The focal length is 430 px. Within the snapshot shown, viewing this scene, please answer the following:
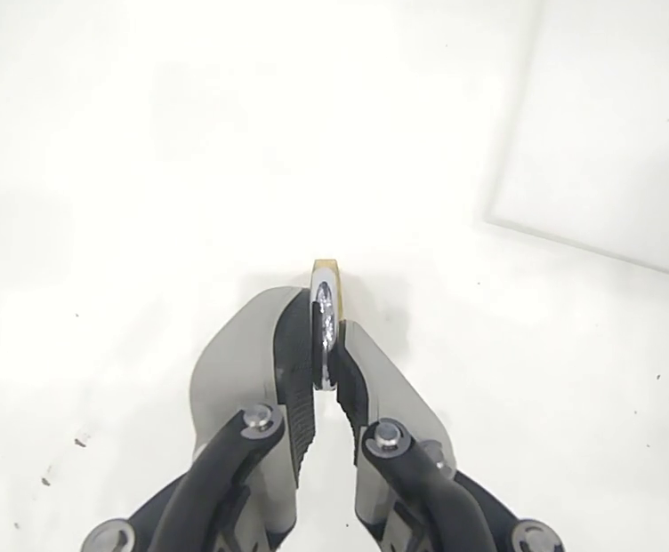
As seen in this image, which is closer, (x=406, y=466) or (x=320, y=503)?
(x=406, y=466)

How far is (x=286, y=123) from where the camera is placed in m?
0.179

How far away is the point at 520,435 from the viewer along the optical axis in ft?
0.575

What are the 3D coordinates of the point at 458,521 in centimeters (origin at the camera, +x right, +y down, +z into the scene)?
(2.1, 4.1, 6.7)

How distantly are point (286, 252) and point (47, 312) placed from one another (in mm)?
104

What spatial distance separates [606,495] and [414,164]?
0.549 feet

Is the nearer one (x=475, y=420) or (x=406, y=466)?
(x=406, y=466)

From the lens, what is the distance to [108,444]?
172 mm

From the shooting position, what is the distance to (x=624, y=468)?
17.6cm

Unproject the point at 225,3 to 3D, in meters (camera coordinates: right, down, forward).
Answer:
(-0.044, -0.109, 0.181)

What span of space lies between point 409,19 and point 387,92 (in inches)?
1.20

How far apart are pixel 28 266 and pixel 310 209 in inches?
4.74

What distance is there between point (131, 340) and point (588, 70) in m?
0.219

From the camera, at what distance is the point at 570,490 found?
0.175m

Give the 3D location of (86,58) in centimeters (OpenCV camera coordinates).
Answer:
(-10.1, -8.9, 17.9)

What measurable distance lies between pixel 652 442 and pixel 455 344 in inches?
3.97

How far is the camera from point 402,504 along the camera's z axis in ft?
0.234

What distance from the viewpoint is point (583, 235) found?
0.177 metres

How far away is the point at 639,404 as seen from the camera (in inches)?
6.95

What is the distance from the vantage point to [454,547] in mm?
65

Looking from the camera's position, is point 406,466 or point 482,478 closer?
point 406,466
